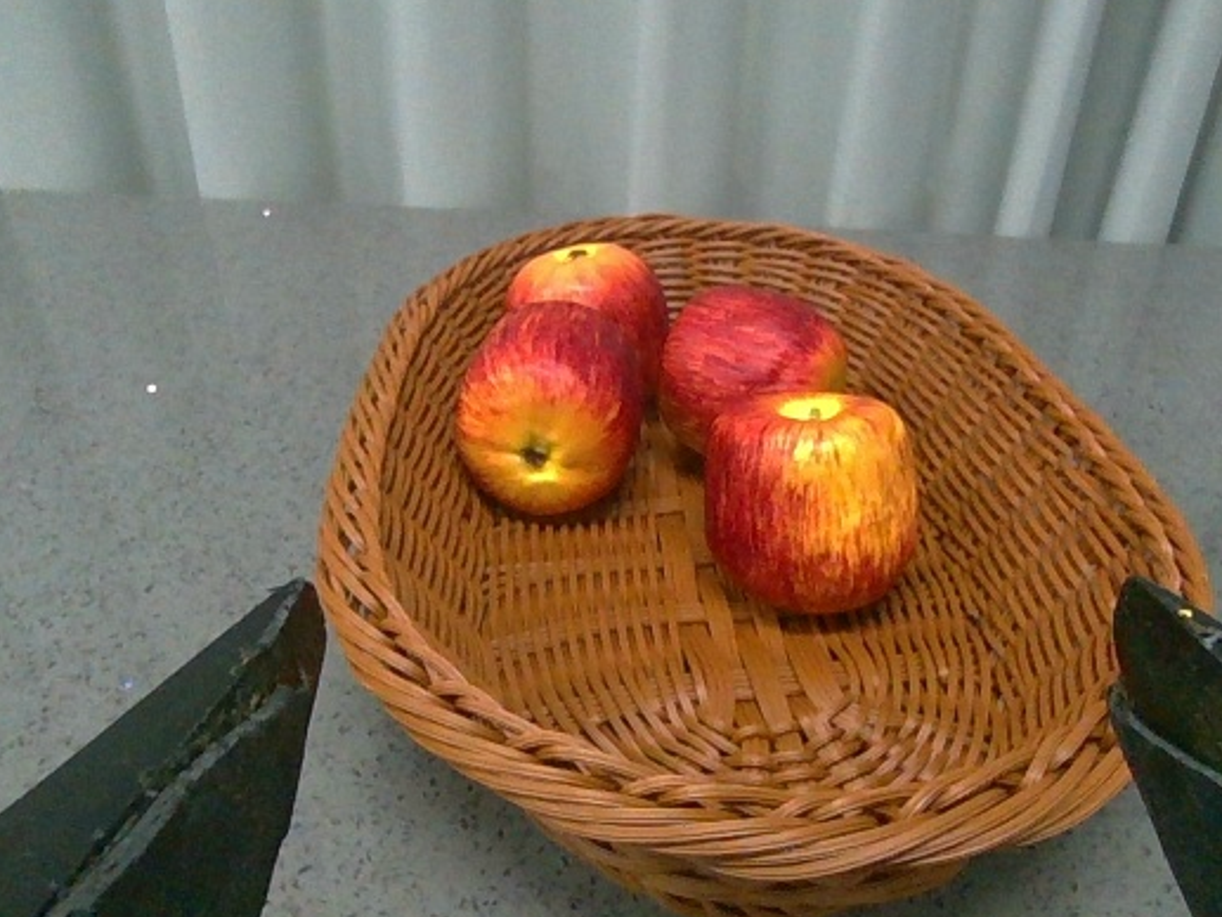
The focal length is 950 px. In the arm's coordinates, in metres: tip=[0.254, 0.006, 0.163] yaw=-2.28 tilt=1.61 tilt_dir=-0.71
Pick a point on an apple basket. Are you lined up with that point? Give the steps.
Apple basket: at (764, 766)
Spot straight below the gripper: below the picture
Offset right in the picture ≈ 0.035 m
Offset up in the picture ≈ 0.096 m
Picture right, in the arm's axes = (cos(yaw), sin(yaw)) = (cos(-2.28), sin(-2.28)) = (-0.651, -0.759)
Picture up, in the arm's axes = (-sin(yaw), cos(yaw)) = (0.759, -0.651)
Move = offset right * picture right + offset up * picture up = 0.035 * (-0.651, -0.759) + 0.096 * (0.759, -0.651) = (0.050, -0.089) m
New position = tip + move = (0.254, 0.006) + (0.050, -0.089) = (0.304, -0.083) m
Length of the move = sqrt(0.050^2 + (-0.089)^2) = 0.102 m
Lined up (within 0.02 m)? 0.102 >= 0.02, so no
